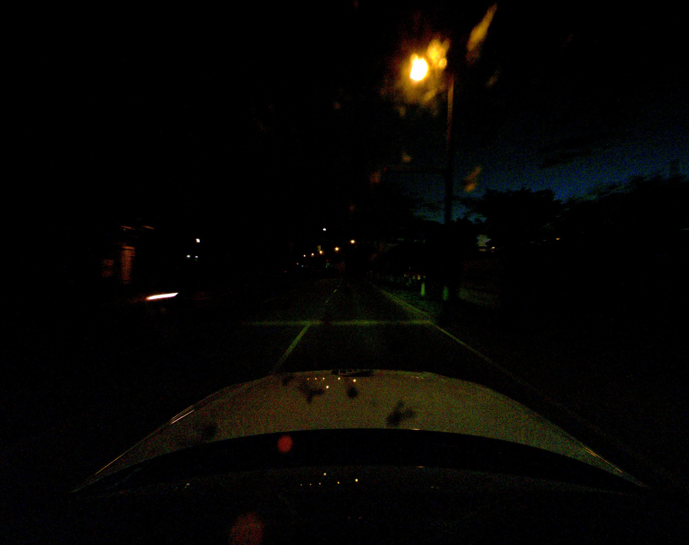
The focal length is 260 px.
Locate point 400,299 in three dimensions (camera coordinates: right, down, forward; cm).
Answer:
(284, 136, 1297)

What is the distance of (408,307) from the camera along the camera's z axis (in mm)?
10583

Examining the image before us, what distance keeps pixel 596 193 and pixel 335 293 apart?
19658mm

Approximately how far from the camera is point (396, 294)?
15159 mm

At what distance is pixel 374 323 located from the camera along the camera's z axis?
289 inches

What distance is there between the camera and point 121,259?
46.1 ft

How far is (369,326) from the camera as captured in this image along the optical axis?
7.07 meters

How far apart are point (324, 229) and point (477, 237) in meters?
23.8

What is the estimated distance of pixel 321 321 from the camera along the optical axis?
784cm

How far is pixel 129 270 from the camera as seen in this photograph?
545 inches

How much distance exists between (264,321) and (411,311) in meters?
5.19

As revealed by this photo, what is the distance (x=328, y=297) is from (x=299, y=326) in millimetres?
7500

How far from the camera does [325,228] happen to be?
4134cm

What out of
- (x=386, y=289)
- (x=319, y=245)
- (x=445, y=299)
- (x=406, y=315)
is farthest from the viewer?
(x=319, y=245)

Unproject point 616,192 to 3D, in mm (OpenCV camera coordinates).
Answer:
(18233, -5281, 17023)

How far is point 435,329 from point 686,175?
19.6 metres

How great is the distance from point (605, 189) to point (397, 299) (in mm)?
17934

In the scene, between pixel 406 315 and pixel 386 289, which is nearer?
pixel 406 315

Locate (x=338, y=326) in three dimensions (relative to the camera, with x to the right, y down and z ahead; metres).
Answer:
(-0.15, 1.48, 7.28)

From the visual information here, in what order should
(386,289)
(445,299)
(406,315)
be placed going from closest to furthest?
(406,315) → (445,299) → (386,289)

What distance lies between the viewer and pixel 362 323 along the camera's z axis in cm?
737
